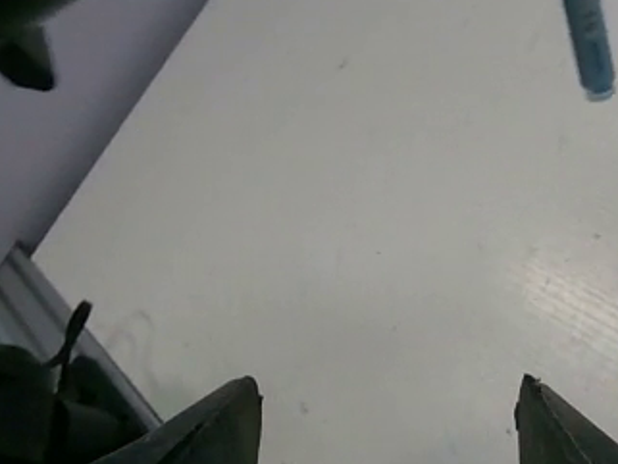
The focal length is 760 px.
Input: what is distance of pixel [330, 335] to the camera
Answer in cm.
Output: 52.5
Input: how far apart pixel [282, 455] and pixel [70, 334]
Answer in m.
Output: 0.219
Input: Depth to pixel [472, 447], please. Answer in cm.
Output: 42.6
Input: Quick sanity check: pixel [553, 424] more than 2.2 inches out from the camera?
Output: Yep.
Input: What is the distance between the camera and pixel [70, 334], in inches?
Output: 24.7
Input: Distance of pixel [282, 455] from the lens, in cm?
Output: 50.7
